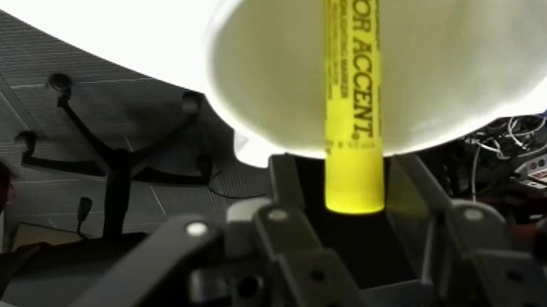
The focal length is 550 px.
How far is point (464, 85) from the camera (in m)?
0.170
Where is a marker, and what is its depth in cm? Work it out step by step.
Pixel: (353, 76)
Opposite edges: (324, 77), (380, 76)
Apparent size = sqrt((380 - 324)**2 + (77 - 76)**2) = 56 px
Physical size ~ 1.6 cm
Depth = focal length * physical size / apparent size = 550 * 1.6 / 56 = 15.7 cm
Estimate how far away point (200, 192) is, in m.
2.117
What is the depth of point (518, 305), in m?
0.090
